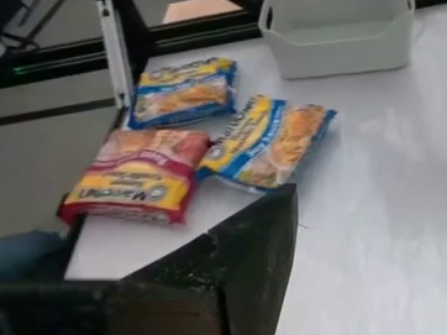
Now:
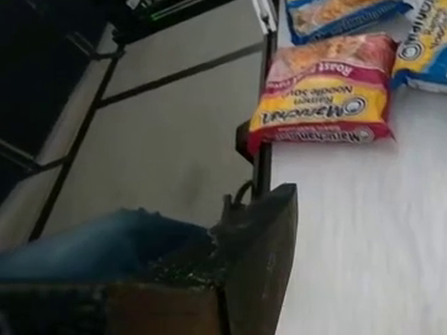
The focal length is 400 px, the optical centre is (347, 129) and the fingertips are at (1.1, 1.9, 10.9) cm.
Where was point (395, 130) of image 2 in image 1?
[188, 216]
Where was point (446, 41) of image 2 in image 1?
[243, 148]
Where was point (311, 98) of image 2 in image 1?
[126, 180]
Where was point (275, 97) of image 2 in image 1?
[97, 175]
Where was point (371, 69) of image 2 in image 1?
[181, 163]
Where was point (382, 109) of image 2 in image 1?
[181, 198]
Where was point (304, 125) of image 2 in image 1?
[112, 204]
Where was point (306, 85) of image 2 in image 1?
[126, 169]
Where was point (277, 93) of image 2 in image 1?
[99, 171]
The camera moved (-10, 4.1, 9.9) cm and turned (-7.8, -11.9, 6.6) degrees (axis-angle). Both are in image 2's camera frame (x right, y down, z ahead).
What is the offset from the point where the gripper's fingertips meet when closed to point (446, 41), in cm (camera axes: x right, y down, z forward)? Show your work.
Same point in image 1: (243, 148)
Lens distortion: small
Corrected for the turn = (243, 148) rotated by (7.8, 11.9, -6.6) degrees = (328, 100)
Disparity in x = 328 - 446 = -118 px
Pixels from centre = 328 - 347 = -19 px
Depth = (focal length * move right - pixels from centre * move ahead) / disparity = (400 * (-10) - (-19) * 9.9) / (-118) = (-4000 - (-188.1)) / (-118) = -3811.9 / (-118) = 32.3 cm
Right of the camera = (x - centre x) * depth / focal length = (446 - 347) * 32.3 / 400 = 8.0 cm
Down from the camera = (y - centre y) * depth / focal length = (41 - 129) * 32.3 / 400 = -7.1 cm
Offset = (right, down, depth) - fingertips = (8.0, -7.1, 32.3) - (1.1, 1.9, 10.9) = (6.9, -9.0, 21.4) cm
If I closed now, would that point be between the fingertips? no
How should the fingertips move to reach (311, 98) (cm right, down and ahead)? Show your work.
Same point in image 1: (126, 180)
Lens distortion: small
Corrected for the turn = (126, 180) rotated by (7.8, 11.9, -6.6) degrees = (230, 141)
Disparity in x = 230 - 311 = -81 px
Pixels from centre = 230 - 347 = -117 px
Depth = (focal length * move right - pixels from centre * move ahead) / disparity = (400 * (-10) - (-117) * 9.9) / (-81) = (-4000 - (-1158.3)) / (-81) = -2841.7 / (-81) = 35.1 cm
Right of the camera = (x - centre x) * depth / focal length = (311 - 347) * 35.1 / 400 = -3.2 cm
Down from the camera = (y - centre y) * depth / focal length = (98 - 129) * 35.1 / 400 = -2.7 cm
Offset = (right, down, depth) - fingertips = (-3.2, -2.7, 35.1) - (1.1, 1.9, 10.9) = (-4.3, -4.6, 24.2) cm
If I closed now, would that point be between the fingertips? no
